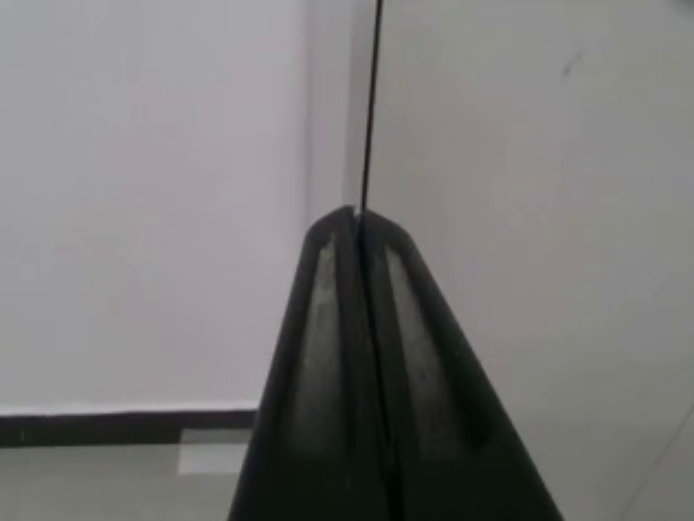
lens-to-surface at (x=253, y=91) distance = 659 mm
the surface at (x=80, y=130) distance to camera = 667 mm
nearer the camera, the surface at (x=635, y=506) or the surface at (x=146, y=451) = the surface at (x=635, y=506)
camera-to-surface at (x=113, y=486) distance = 968 mm
viewer distance to the surface at (x=587, y=31) = 327 mm
the surface at (x=106, y=361) z distance from camera = 901 mm
distance between the surface at (x=80, y=130) and the surface at (x=253, y=91) = 173 mm
